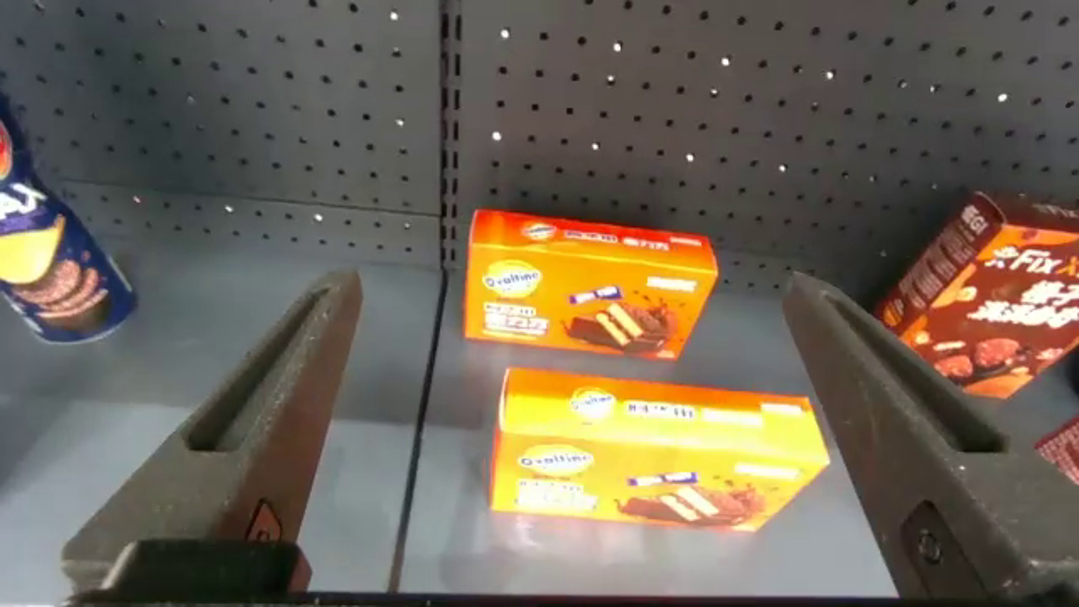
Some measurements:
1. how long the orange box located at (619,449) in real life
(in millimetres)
176 mm
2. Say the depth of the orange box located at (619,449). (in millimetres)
296 mm
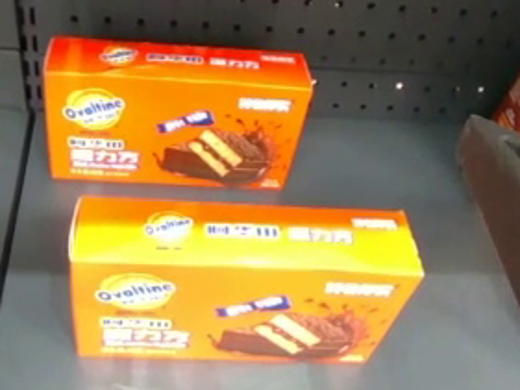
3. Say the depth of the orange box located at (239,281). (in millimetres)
308 mm
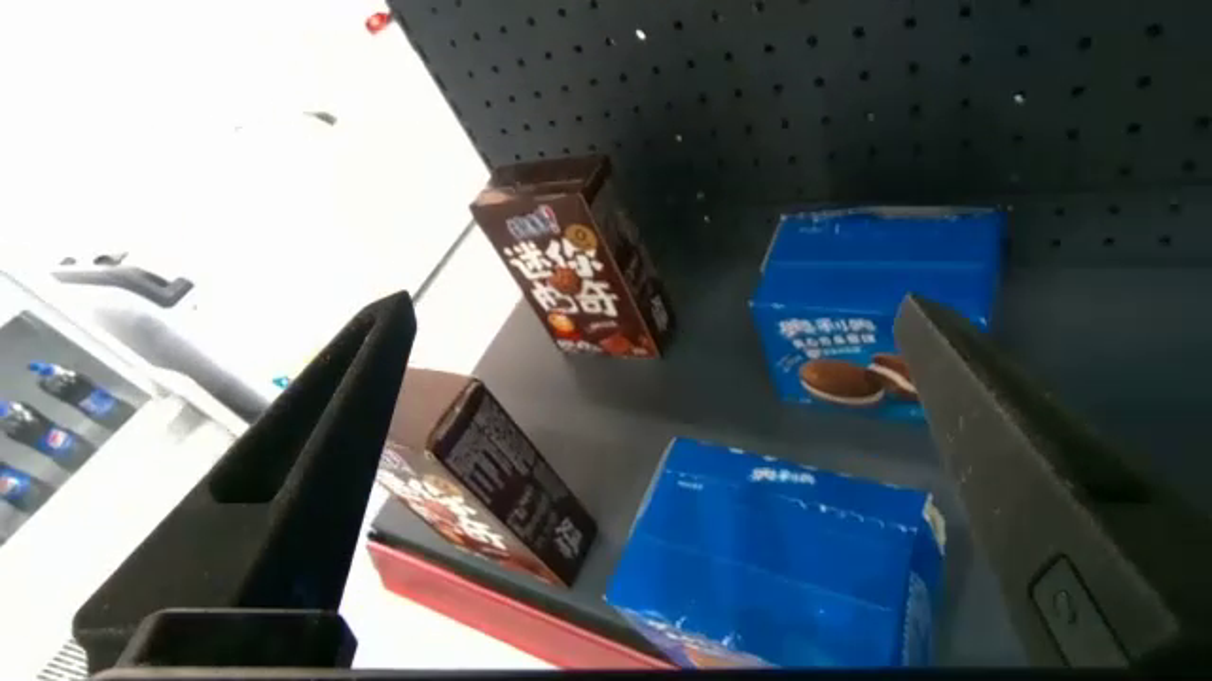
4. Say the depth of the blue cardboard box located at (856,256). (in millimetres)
319 mm
